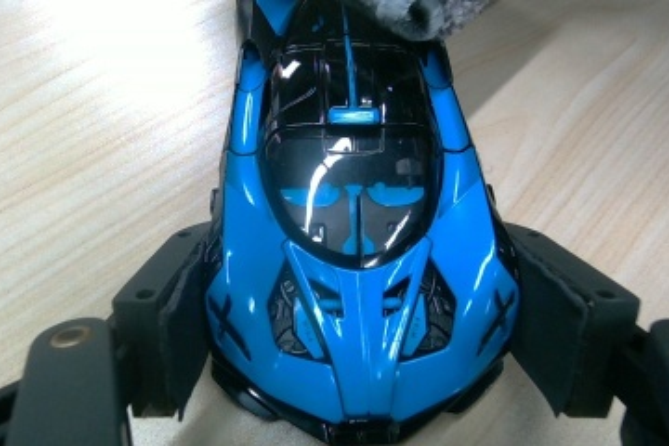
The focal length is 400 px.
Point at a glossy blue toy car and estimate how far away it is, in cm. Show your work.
Pixel: (363, 294)
Endpoints: (212, 221), (498, 221)
Apparent span = 498 − 212 = 286 px
Real span ≈ 5.6 cm
Distance from the camera = focal length × real span ÷ apparent span = 400 × 5.6 ÷ 286 = 7.8 cm
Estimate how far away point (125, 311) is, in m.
0.063
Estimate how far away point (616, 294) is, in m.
0.062
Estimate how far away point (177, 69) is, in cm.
15.1
